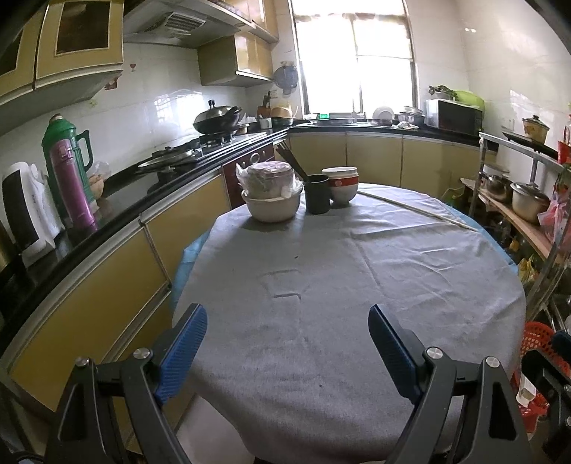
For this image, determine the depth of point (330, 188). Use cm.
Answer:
67.6 cm.
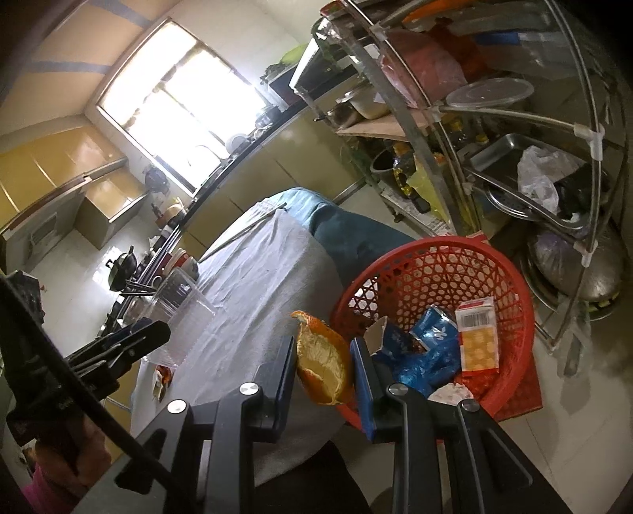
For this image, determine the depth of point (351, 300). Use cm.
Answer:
32.4 cm.
